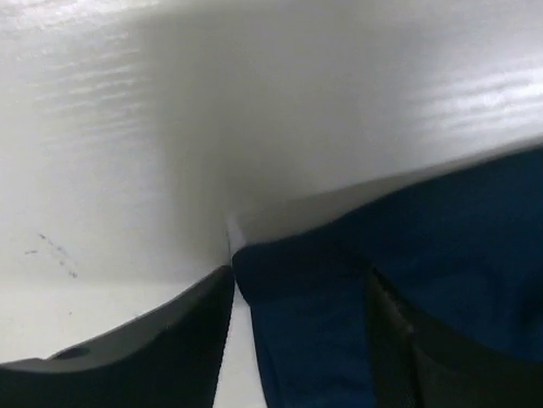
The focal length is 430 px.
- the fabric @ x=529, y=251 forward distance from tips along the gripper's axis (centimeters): 0.9
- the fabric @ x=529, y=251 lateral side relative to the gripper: right
